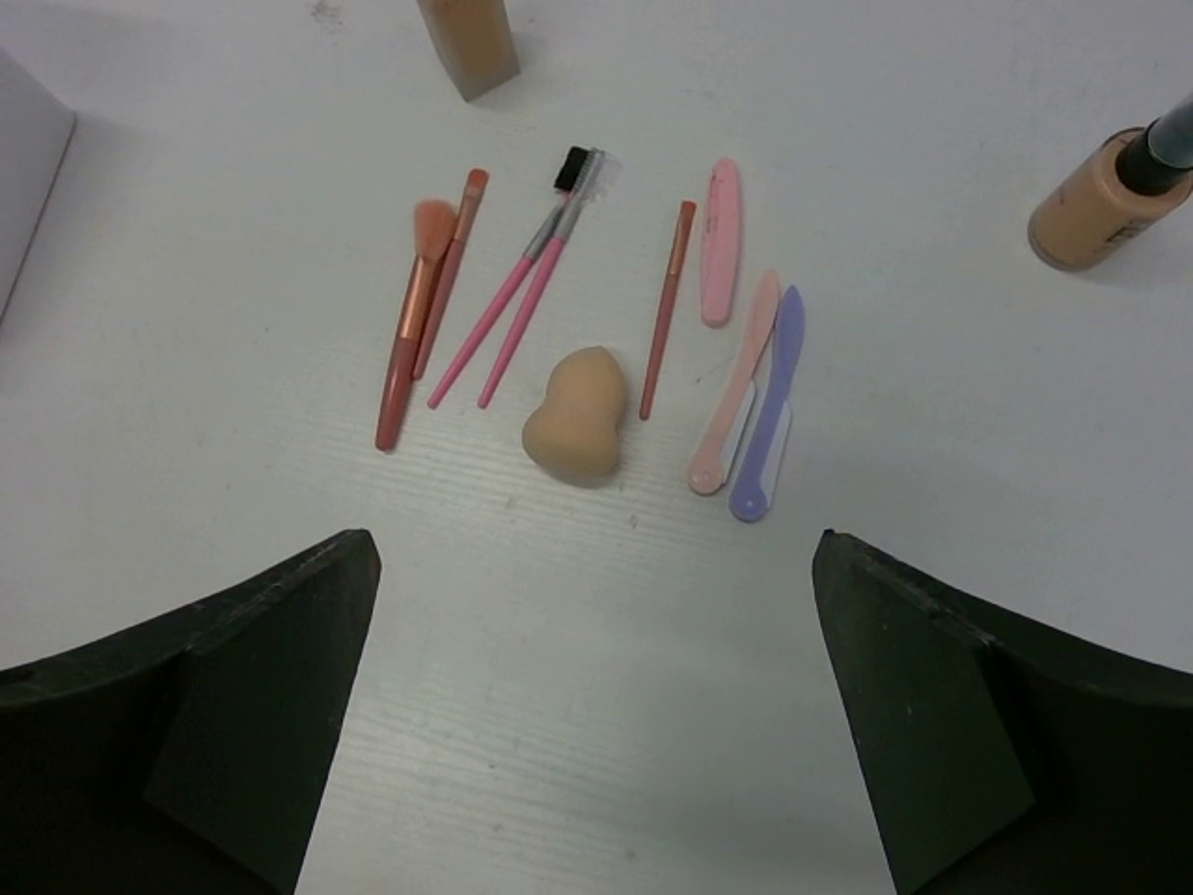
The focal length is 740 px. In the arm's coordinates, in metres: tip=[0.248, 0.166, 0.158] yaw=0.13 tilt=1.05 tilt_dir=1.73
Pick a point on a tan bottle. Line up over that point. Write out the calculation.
Tan bottle: at (1138, 178)
Going straight down, the gripper lands at: (622, 569)
Gap right in the picture ≈ 0.193 m
Gap up in the picture ≈ 0.137 m
Picture right, in the arm's axes = (cos(yaw), sin(yaw)) = (cos(0.13), sin(0.13)) = (0.992, 0.130)
Picture up, in the arm's axes = (-sin(yaw), cos(yaw)) = (-0.130, 0.992)
Move = gap right · picture right + gap up · picture up = 0.193 · (0.992, 0.130) + 0.137 · (-0.130, 0.992) = (0.174, 0.161) m
New position = tip + move = (0.248, 0.166) + (0.174, 0.161) = (0.422, 0.327) m
Length of the move = √(0.174² + 0.161²) = 0.237 m
Lined up already (within 0.02 m)? 0.237 ≥ 0.02, so no
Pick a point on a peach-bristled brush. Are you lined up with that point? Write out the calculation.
Peach-bristled brush: at (433, 215)
Going straight down, the gripper lands at: (622, 569)
Gap right in the picture ≈ -0.082 m
Gap up in the picture ≈ 0.158 m
Picture right, in the arm's axes = (cos(yaw), sin(yaw)) = (cos(0.13), sin(0.13)) = (0.992, 0.130)
Picture up, in the arm's axes = (-sin(yaw), cos(yaw)) = (-0.130, 0.992)
Move = gap right · picture right + gap up · picture up = -0.082 · (0.992, 0.130) + 0.158 · (-0.130, 0.992) = (-0.102, 0.146) m
New position = tip + move = (0.248, 0.166) + (-0.102, 0.146) = (0.146, 0.312) m
Length of the move = √((-0.102)² + 0.146²) = 0.178 m
Lined up (within 0.02 m)? 0.178 ≥ 0.02, so no
